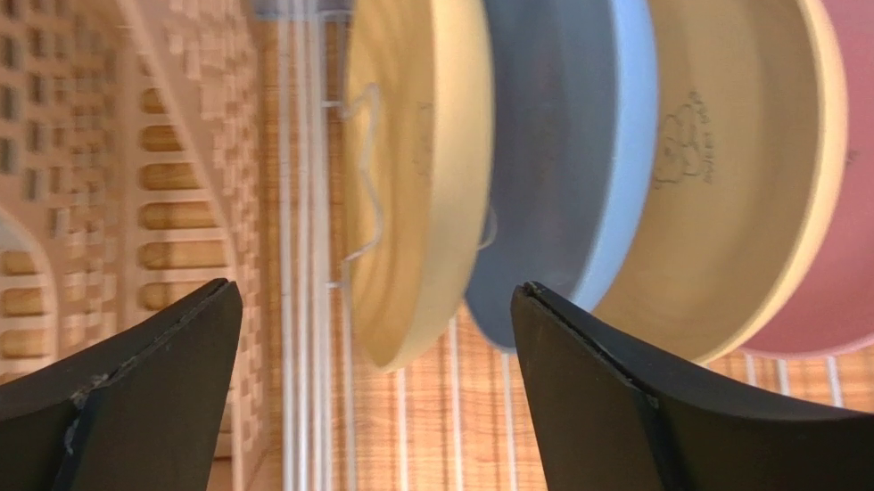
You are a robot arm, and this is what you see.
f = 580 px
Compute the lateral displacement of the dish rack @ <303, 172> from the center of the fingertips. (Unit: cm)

4.2 left

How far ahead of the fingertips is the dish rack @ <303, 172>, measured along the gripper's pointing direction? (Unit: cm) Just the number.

16.6

